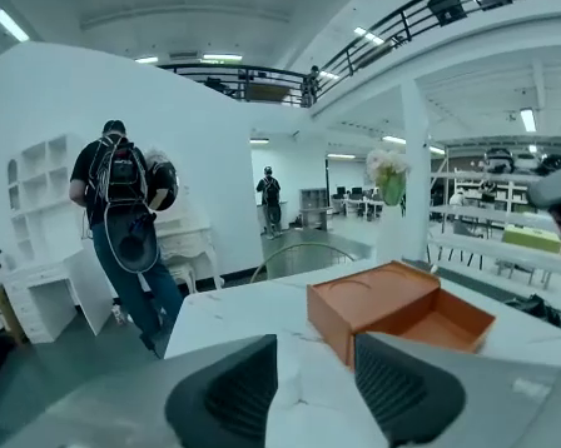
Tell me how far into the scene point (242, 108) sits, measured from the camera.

Roughly 2058 mm.

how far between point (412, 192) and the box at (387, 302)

Roughly 2307 mm.

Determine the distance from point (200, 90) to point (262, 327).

Roughly 2402 mm.

